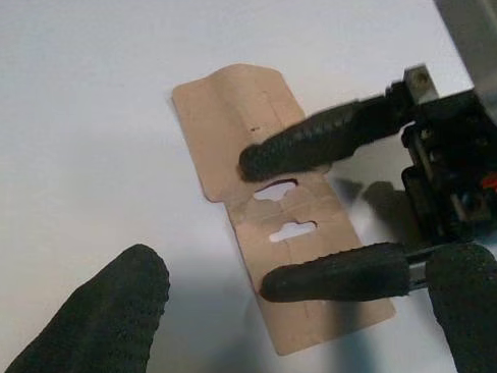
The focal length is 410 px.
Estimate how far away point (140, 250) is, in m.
0.095
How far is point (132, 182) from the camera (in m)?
0.200
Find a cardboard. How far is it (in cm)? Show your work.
Location: (230, 109)
Edges: (232, 225), (326, 182)
Size in the image = √((326 - 232)² + (225 - 182)²) = 103 px
True size ≈ 5.0 cm
Depth = focal length × true size / size in the image = 410 × 5.0 / 103 = 19.9 cm
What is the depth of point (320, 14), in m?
0.262
